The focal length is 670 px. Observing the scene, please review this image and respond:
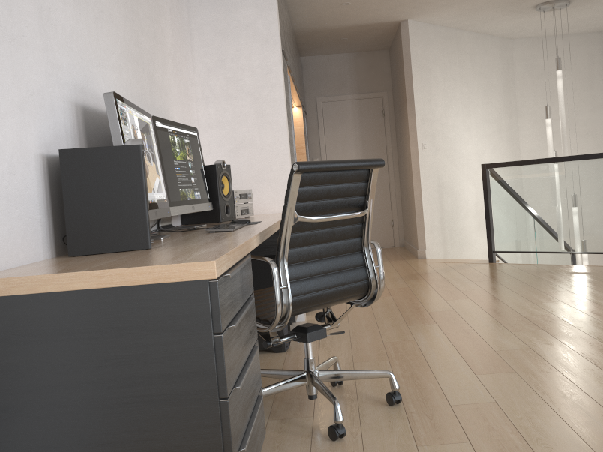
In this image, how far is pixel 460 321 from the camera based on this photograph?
411 centimetres

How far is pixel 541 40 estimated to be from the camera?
884cm

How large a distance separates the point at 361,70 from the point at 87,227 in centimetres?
739

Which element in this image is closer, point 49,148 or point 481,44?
point 49,148

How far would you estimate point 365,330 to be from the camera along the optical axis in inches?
161

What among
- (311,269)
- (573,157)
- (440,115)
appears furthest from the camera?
(440,115)

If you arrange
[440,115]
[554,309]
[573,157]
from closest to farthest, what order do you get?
[554,309], [573,157], [440,115]

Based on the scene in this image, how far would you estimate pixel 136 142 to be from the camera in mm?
2141

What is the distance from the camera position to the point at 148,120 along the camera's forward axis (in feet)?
9.42

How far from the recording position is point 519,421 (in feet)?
7.82

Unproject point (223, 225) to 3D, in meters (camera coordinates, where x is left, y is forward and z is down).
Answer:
(0.36, 3.04, 0.00)

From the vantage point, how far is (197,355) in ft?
5.10

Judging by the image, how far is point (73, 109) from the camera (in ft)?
7.66

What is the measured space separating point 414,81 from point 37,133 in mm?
5900

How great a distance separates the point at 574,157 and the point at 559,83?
4.85ft

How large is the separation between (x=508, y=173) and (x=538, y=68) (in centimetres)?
316

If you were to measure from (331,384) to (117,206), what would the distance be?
1436 millimetres

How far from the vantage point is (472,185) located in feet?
26.7

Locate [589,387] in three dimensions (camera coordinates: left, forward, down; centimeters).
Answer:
(-117, 267, 65)

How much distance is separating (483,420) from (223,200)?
1.95 meters

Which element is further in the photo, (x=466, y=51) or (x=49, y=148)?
(x=466, y=51)

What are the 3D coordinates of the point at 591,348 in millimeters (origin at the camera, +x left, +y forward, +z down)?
(-1426, 3237, 602)

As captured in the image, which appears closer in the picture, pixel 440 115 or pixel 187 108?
pixel 187 108
